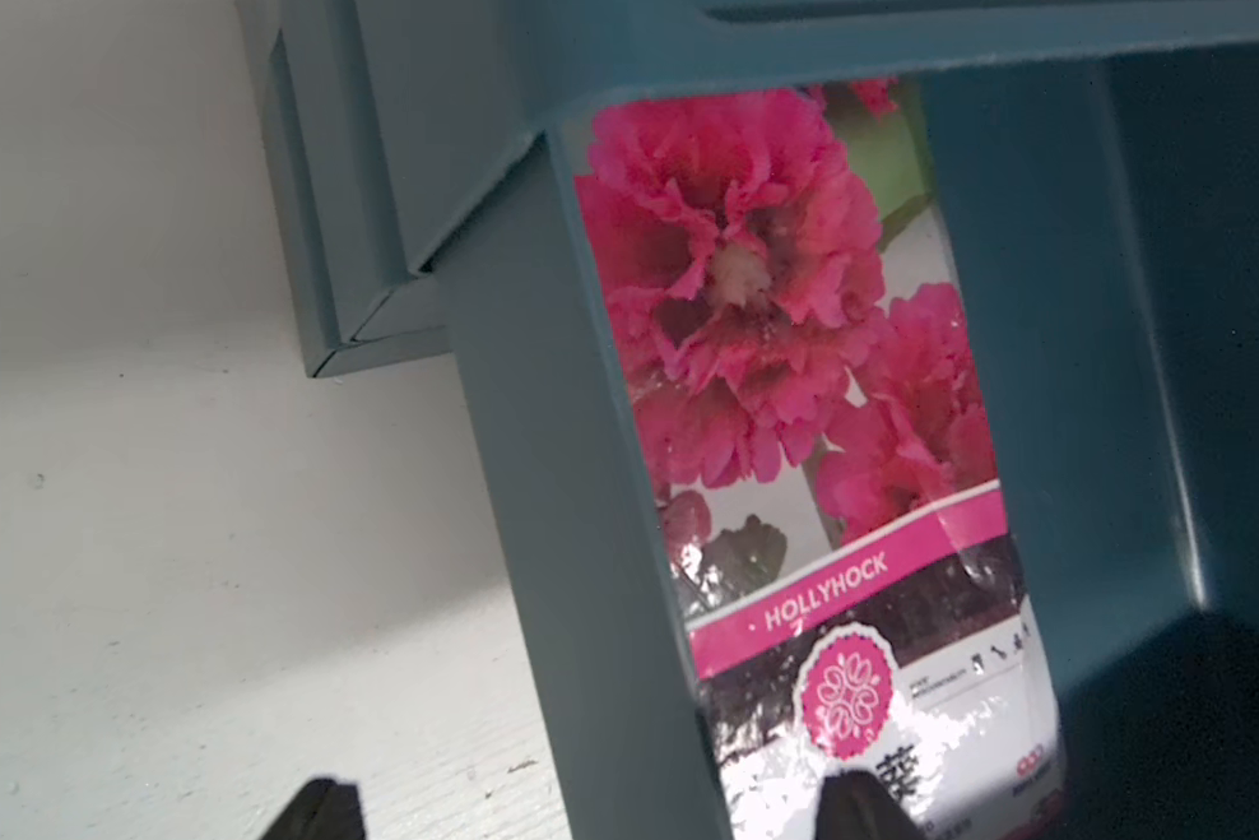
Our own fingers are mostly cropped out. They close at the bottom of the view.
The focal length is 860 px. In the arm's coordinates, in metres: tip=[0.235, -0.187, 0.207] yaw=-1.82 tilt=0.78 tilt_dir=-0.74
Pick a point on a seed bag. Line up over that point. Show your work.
Seed bag: at (835, 423)
Where the gripper would land: (336, 619)
Error right in the image ≈ 0.070 m
Error up in the image ≈ 0.047 m
Image right, in the arm's axes = (cos(yaw), sin(yaw)) = (cos(-1.82), sin(-1.82)) = (-0.247, -0.969)
Image up, in the arm's axes = (-sin(yaw), cos(yaw)) = (0.969, -0.247)
Move = error right × image right + error up × image up = 0.070 × (-0.247, -0.969) + 0.047 × (0.969, -0.247) = (0.028, -0.079) m
New position = tip + move = (0.235, -0.187) + (0.028, -0.079) = (0.263, -0.266) m
Distance to move = √(0.028² + (-0.079)²) = 0.084 m
Lined up before the move (within 0.02 m)? 0.084 ≥ 0.02, so no
